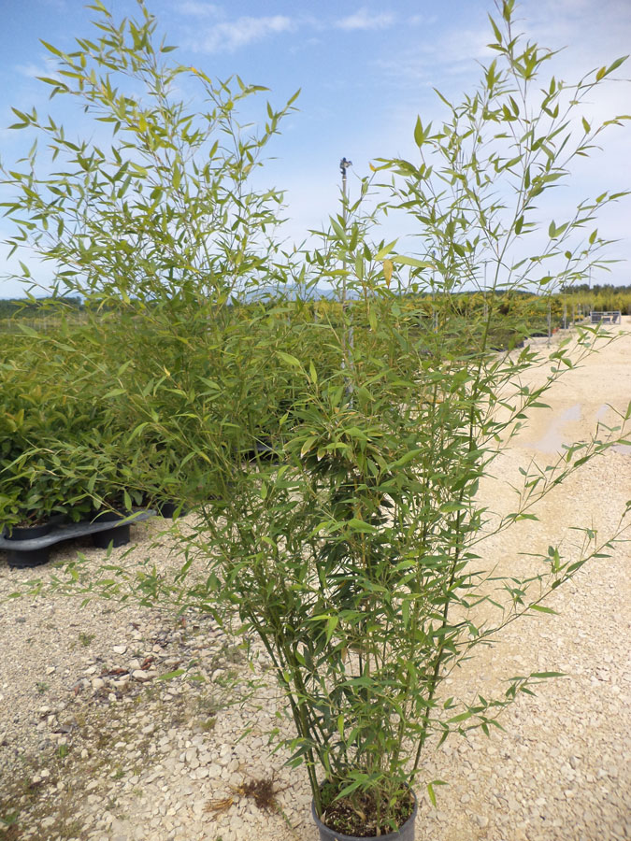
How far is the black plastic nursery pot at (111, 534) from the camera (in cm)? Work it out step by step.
Opposite edges: (91, 537), (130, 537)
Physical span ≈ 27.9 cm
Span in the image = 130 - 91 = 39 px
Focal length ≈ 620 px
Distance = focal length × physical span / span in the image = 620 × 27.9 / 39 = 443.5 cm
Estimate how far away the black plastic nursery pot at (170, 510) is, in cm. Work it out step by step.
Opposite edges: (157, 510), (187, 510)
Physical span ≈ 23.7 cm
Span in the image = 187 - 157 = 30 px
Distance = focal length × physical span / span in the image = 620 × 23.7 / 30 = 489.8 cm
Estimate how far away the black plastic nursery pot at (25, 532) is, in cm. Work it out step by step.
Opposite edges: (4, 534), (53, 527)
Physical span ≈ 32.9 cm
Span in the image = √((53 - 4)² + (534 - 527)²) = 49 px
Distance = focal length × physical span / span in the image = 620 × 32.9 / 49 = 416.3 cm
